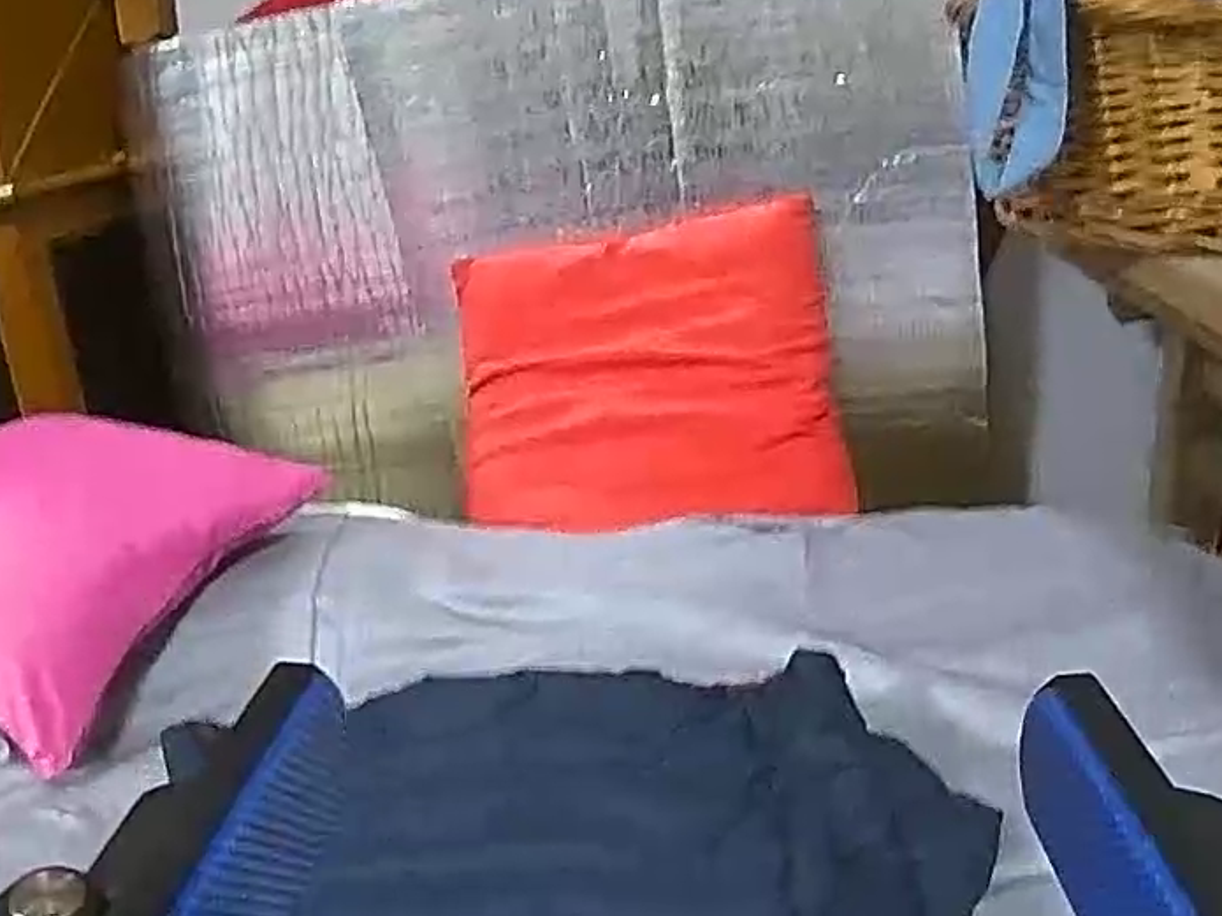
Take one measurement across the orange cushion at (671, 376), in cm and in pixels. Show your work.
Physical span ≈ 38.8 cm
Endpoints: (464, 408), (830, 352)
Span in the image = √((830 − 464)² + (408 − 352)²) = 370 px
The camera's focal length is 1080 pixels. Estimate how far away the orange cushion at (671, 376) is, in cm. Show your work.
Depth = focal length × physical span ÷ span in the image = 1080 × 38.8 ÷ 370 = 113.3 cm
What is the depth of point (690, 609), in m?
0.82
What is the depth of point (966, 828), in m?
0.48
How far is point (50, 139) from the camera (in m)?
1.07
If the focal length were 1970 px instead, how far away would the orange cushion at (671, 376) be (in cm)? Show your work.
Depth = focal length × physical span ÷ span in the image = 1970 × 38.8 ÷ 370 = 206.6 cm
